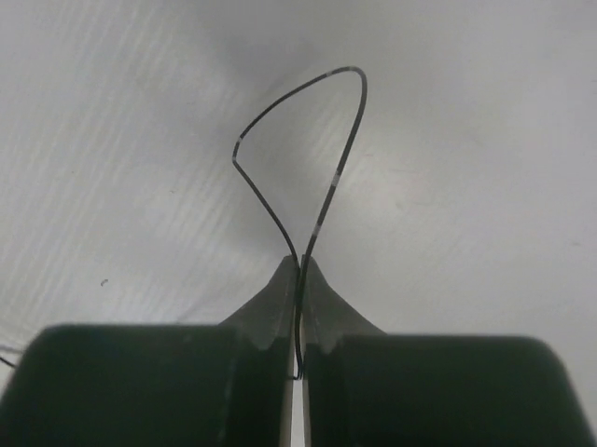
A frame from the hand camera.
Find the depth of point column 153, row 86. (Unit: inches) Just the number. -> 5.7
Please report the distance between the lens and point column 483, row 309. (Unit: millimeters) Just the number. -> 203
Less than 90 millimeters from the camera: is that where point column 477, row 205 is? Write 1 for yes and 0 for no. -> 0
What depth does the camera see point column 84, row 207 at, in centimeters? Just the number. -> 15.9
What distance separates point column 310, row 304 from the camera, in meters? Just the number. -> 0.096
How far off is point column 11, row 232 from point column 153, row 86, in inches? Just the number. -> 3.6
